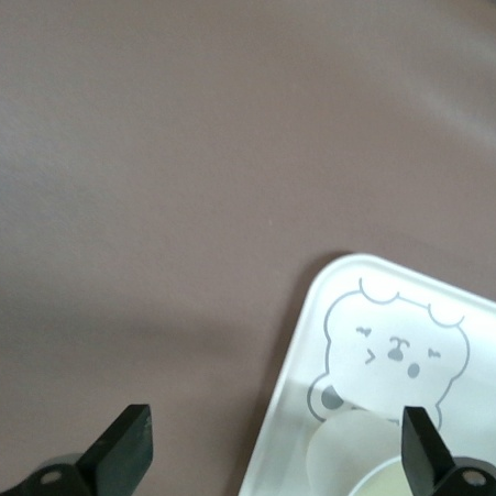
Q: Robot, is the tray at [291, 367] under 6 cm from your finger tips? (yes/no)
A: No.
